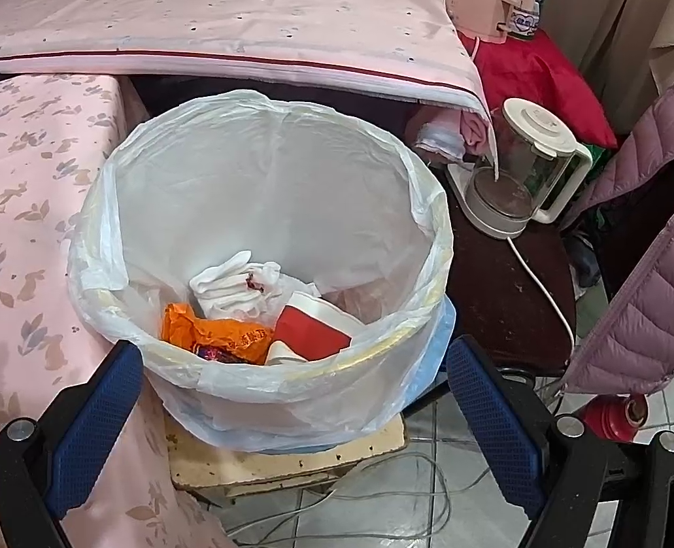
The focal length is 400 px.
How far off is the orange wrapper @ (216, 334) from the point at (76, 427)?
285 millimeters
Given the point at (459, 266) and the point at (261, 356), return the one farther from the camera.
The point at (459, 266)
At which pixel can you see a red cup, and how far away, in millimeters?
(310, 331), 358 millimeters
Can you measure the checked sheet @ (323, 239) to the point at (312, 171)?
I don't see the checked sheet anywhere in the frame.
